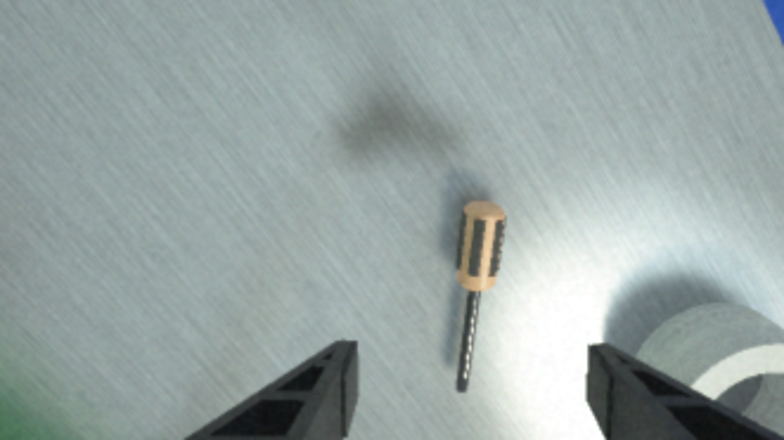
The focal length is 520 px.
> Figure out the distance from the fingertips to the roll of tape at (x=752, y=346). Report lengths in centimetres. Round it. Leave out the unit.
21
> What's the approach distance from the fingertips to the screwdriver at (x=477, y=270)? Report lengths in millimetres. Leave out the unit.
131
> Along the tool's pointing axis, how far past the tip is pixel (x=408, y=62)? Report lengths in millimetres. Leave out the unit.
140
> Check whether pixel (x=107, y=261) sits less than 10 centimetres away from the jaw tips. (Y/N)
N.
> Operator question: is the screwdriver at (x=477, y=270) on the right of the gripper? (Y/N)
Y.
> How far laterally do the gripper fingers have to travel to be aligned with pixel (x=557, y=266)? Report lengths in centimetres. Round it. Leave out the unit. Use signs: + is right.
6
